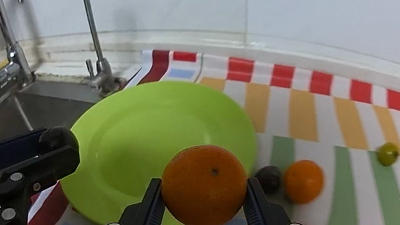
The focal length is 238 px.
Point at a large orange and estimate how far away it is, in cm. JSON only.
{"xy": [204, 186], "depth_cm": 9.7}
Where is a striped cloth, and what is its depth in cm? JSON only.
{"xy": [355, 125], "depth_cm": 27.9}
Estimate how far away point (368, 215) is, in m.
0.181
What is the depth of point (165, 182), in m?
0.104
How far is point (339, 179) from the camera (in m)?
0.219
